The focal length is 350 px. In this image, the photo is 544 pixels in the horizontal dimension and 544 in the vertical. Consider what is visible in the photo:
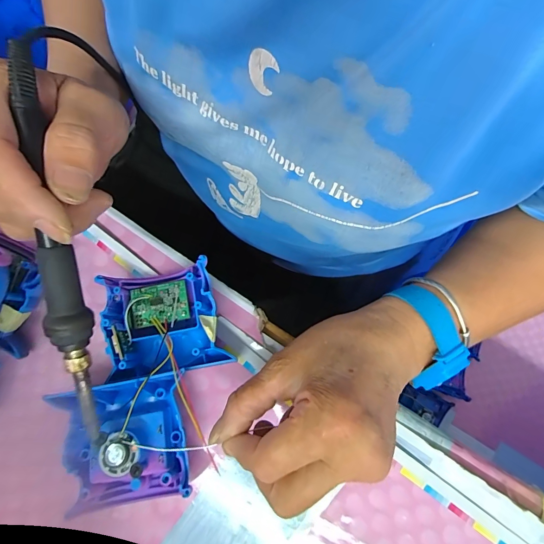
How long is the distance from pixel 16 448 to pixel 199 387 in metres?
0.15

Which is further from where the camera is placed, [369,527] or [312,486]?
[369,527]

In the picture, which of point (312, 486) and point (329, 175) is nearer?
point (312, 486)

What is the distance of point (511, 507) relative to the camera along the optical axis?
0.25 meters

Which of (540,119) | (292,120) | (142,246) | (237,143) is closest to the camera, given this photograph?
(540,119)

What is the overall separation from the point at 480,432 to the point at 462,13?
0.67 meters

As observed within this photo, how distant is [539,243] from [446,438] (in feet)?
0.53

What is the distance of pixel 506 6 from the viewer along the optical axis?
11.7 cm

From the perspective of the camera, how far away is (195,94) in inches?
8.84

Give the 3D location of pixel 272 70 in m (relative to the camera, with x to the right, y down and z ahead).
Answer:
(0.000, -0.106, 0.182)

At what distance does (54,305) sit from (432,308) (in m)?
0.22

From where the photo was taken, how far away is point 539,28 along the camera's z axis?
0.12 m

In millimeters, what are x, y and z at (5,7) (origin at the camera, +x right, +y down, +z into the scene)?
(-371, -368, 477)

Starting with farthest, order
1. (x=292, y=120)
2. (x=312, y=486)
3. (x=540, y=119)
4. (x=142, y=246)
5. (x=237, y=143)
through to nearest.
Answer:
(x=142, y=246) → (x=237, y=143) → (x=292, y=120) → (x=312, y=486) → (x=540, y=119)

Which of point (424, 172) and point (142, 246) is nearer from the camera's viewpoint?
point (424, 172)

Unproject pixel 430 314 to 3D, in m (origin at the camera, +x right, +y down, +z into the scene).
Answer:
(0.104, 0.028, 0.228)

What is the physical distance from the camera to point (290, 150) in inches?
8.22

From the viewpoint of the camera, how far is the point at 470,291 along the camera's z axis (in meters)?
0.24

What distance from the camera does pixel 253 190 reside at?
0.27 meters

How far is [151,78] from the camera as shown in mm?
232

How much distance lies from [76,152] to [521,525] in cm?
36.2

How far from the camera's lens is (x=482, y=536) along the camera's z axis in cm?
24.7

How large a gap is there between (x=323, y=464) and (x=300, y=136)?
0.18 meters
